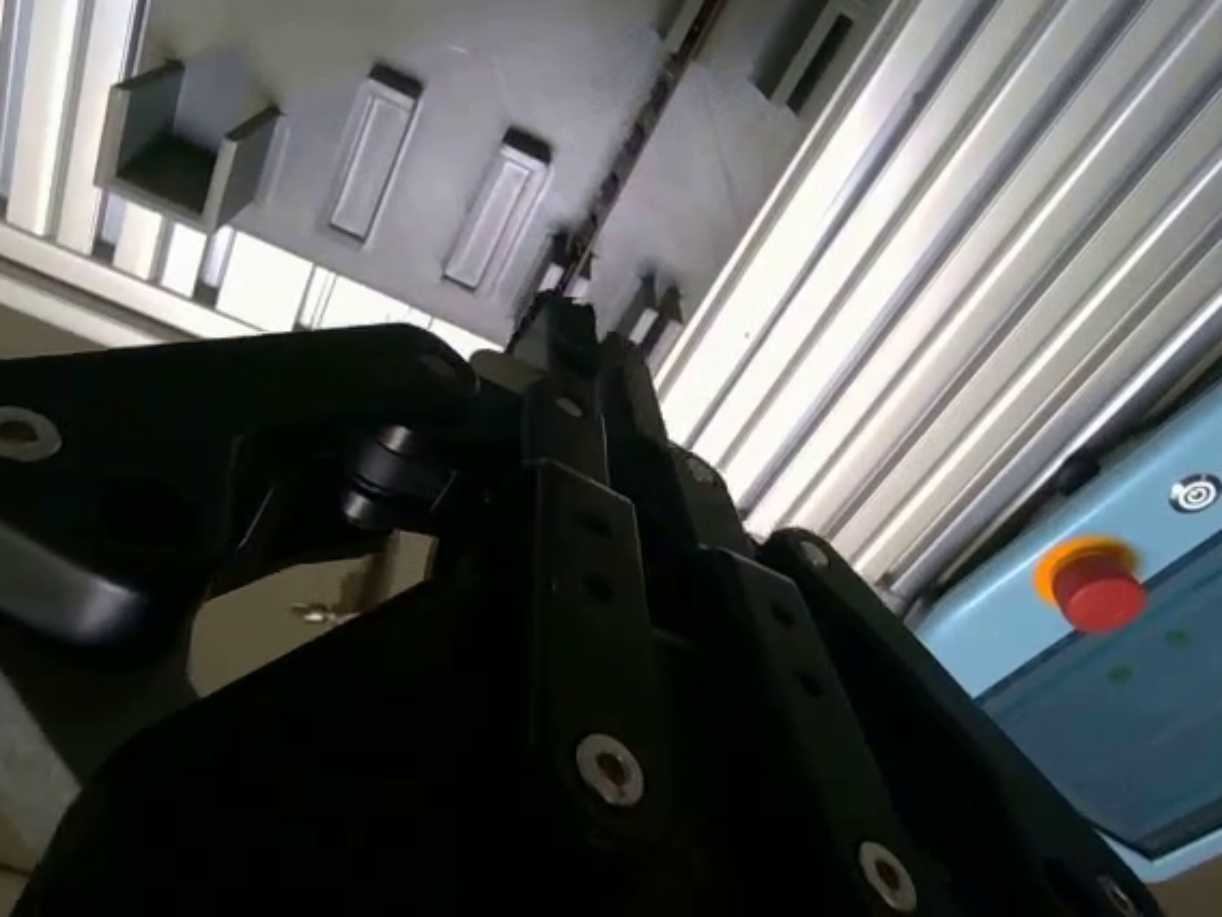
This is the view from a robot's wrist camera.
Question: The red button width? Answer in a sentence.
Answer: It measures about 2.8 cm.

